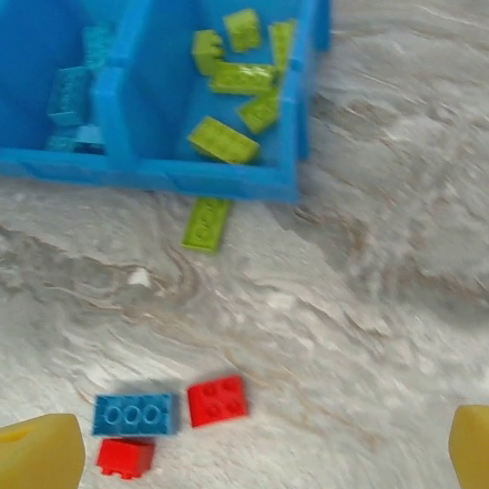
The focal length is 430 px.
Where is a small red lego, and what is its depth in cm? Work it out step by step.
Position in the image: (218, 399)
Endpoints: (190, 407), (244, 394)
Span in pixels = √((244 − 190)² + (407 − 394)²) = 56 px
Actual span ≈ 4.4 cm
Depth = focal length × actual span / span in pixels = 430 × 4.4 / 56 = 33.8 cm
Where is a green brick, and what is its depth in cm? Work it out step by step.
Position in the image: (206, 224)
Endpoints: (199, 250), (214, 199)
Span in pixels = √((214 − 199)² + (250 − 199)²) = 53 px
Actual span ≈ 5.1 cm
Depth = focal length × actual span / span in pixels = 430 × 5.1 / 53 = 41.4 cm
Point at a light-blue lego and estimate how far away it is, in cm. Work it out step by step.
Position in the image: (146, 415)
Endpoints: (94, 415), (177, 415)
Span in pixels = 177 − 94 = 83 px
Actual span ≈ 6.7 cm
Depth = focal length × actual span / span in pixels = 430 × 6.7 / 83 = 34.7 cm
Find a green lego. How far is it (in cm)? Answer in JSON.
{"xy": [213, 139], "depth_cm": 41.4}
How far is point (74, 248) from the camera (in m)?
0.424
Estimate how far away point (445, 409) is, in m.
0.317
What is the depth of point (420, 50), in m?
0.438
